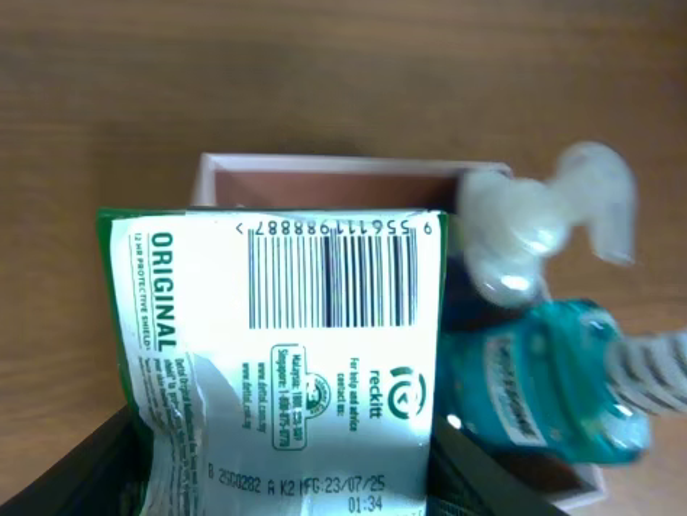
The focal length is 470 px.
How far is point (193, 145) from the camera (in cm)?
34.5
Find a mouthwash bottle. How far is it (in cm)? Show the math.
Pixel: (554, 384)
Opposite edges: (585, 461), (593, 303)
Span in the image = √((593 - 585)² + (461 - 303)²) = 158 px
Real span ≈ 7.2 cm
Distance from the camera = focal length · real span / span in the image = 470 · 7.2 / 158 = 21.4 cm
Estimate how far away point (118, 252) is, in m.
0.068
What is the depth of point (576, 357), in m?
0.212
